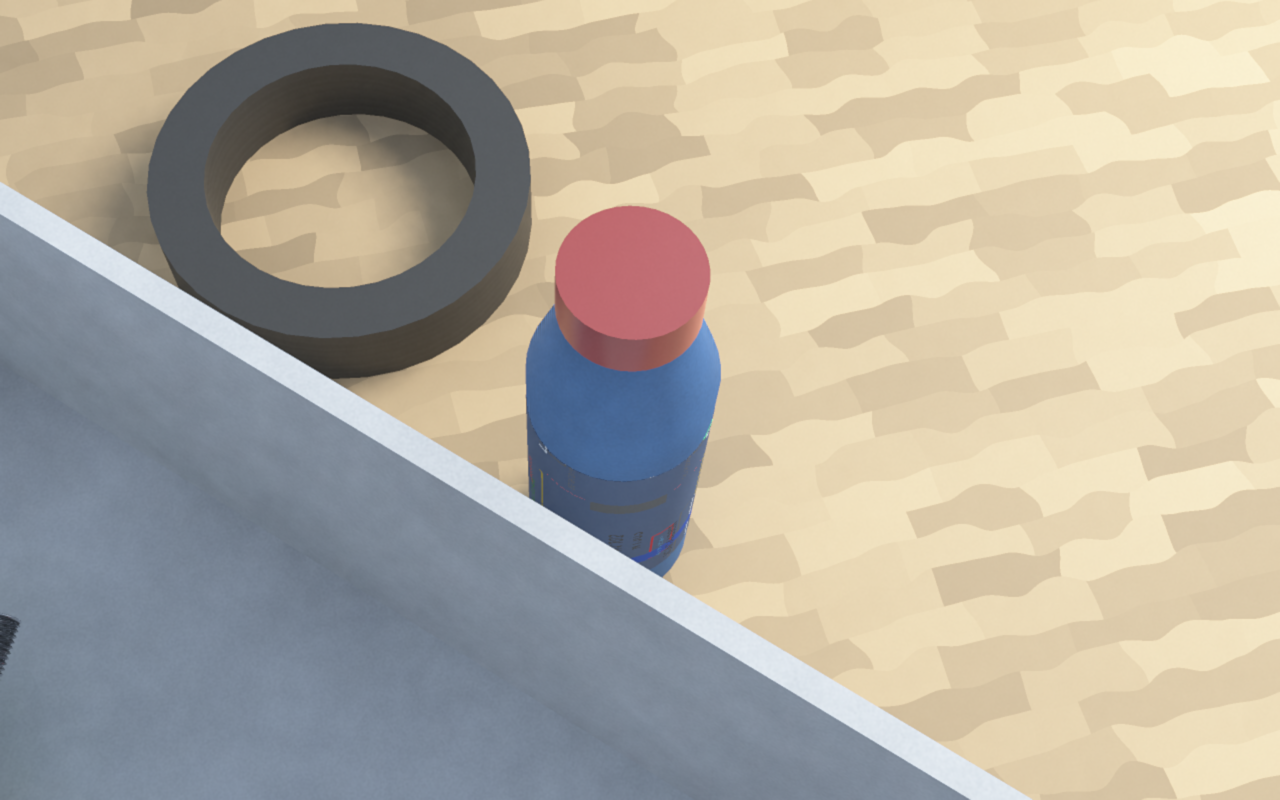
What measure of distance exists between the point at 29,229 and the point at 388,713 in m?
0.149

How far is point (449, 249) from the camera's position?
41.1 centimetres

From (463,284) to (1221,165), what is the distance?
0.797 ft

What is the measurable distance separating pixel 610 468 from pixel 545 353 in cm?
3.0

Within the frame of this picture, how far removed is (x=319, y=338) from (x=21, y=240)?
10.3 centimetres

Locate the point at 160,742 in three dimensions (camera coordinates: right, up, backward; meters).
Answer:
(-0.119, -0.085, -0.368)

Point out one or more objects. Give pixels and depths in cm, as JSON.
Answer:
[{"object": "bottle", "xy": [624, 383], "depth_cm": 29.7}]

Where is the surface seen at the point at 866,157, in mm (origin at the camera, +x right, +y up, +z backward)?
(70, 75, -462)

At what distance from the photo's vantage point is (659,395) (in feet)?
0.988

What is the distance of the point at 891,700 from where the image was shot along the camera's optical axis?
38.6 centimetres

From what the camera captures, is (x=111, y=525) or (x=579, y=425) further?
(x=111, y=525)

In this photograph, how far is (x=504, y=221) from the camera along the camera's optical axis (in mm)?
416

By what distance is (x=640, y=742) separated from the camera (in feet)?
1.159

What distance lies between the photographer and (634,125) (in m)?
0.463

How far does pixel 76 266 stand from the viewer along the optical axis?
297mm

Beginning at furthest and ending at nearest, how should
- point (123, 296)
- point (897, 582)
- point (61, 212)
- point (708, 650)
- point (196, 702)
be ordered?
point (61, 212) → point (897, 582) → point (196, 702) → point (123, 296) → point (708, 650)

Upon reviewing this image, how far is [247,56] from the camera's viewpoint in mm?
437

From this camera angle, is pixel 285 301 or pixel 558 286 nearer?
pixel 558 286
